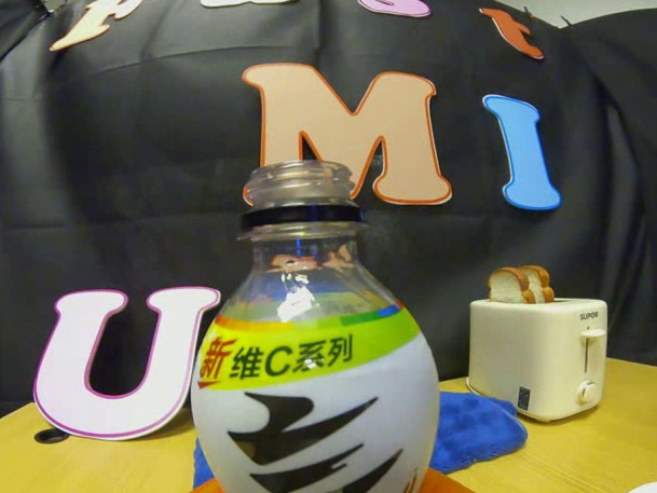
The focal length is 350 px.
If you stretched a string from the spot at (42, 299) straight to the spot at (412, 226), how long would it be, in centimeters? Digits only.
83.2

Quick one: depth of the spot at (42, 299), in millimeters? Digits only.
565

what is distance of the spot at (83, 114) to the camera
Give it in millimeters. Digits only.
625

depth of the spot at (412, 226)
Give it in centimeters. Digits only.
70.0

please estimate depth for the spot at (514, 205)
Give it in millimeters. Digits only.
739

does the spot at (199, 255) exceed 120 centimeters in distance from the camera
no

